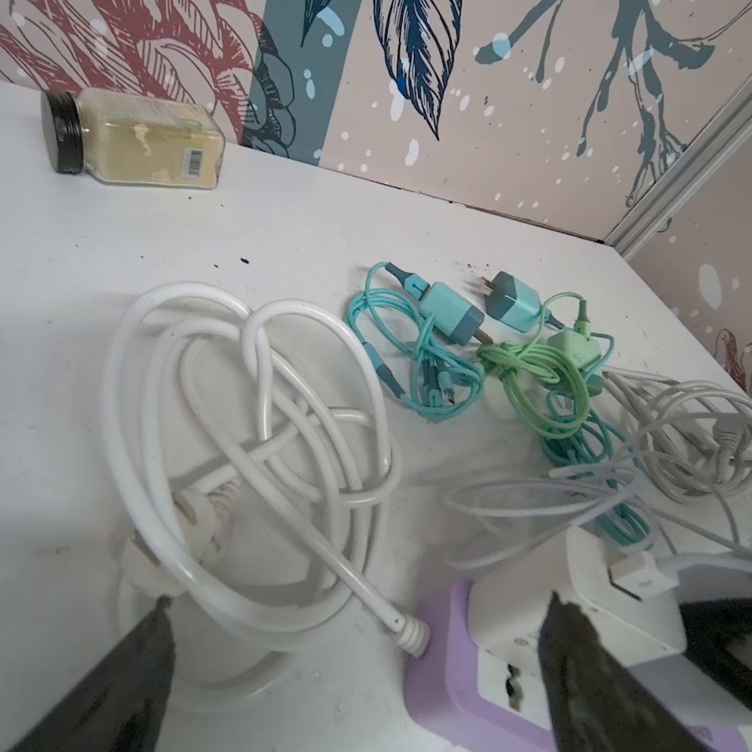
**Question:** If this photo were printed on clear film and viewed from the back, would the white adapter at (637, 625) be on the right or left of the spice jar?
**Answer:** left

**Question:** With x increasing rightward in the image, would sorting the list [the spice jar, the white adapter] by ascending x leave it unchanged?
**Answer:** yes

**Question:** With y measured downward from the top of the image, whose center has the higher y number, the plug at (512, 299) or the white adapter?
**Answer:** the white adapter

**Question:** Which of the plug or the purple power strip sits with a smaller gap to the image's upper border?
**Answer:** the plug

**Question:** If someone wrongly assumed the white adapter and the spice jar were equally far from the camera, would they underestimate or overestimate how big the spice jar is compared with the white adapter?
**Answer:** underestimate

**Question:** A caption banner slides in from one edge of the photo. From which edge, bottom or top, must it come to cover the spice jar before the purple power strip?
**Answer:** top

